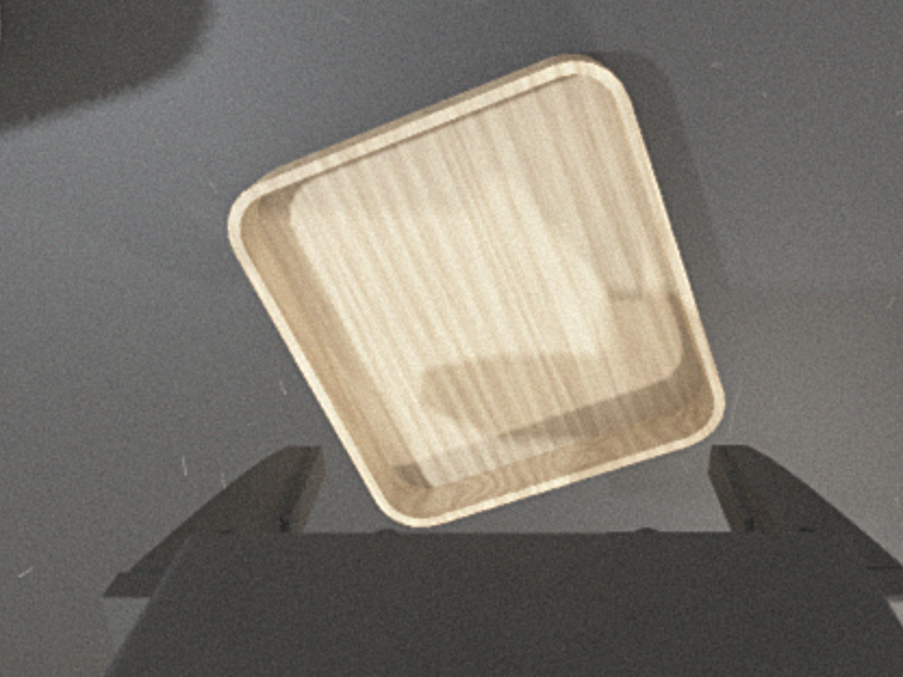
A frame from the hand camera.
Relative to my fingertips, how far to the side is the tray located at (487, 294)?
Left 0.7 cm
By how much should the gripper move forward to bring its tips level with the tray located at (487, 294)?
~3.3 cm
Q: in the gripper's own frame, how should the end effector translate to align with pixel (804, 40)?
Right 5.9 cm, up 7.8 cm
